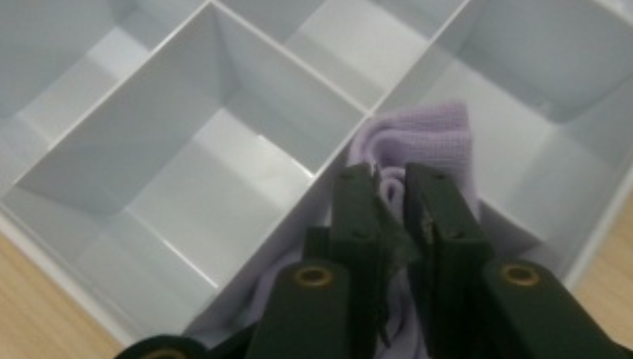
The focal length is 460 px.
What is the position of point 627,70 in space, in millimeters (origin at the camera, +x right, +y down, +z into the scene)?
(108, -38, 151)

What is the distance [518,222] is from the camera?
12.0cm

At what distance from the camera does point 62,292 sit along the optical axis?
0.575ft

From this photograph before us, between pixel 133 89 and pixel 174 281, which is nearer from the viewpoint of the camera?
pixel 133 89

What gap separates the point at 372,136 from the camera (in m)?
0.111

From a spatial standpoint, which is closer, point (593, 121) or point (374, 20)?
point (593, 121)

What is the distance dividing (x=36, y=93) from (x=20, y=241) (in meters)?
0.117

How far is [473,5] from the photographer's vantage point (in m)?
0.152

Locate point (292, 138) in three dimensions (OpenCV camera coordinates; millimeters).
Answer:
(-9, -17, 186)

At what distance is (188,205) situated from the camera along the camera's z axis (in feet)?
0.595

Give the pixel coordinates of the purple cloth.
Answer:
(416, 142)

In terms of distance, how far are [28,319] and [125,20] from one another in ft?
0.411

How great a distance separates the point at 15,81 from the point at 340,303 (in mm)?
177

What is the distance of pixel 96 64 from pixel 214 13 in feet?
0.261

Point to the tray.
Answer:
(34,235)

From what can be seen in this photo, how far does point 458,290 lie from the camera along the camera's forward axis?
7.3 centimetres

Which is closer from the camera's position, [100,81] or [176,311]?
[176,311]

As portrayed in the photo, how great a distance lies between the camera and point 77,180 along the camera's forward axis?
0.147 m

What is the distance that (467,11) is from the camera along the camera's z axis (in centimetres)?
15.1
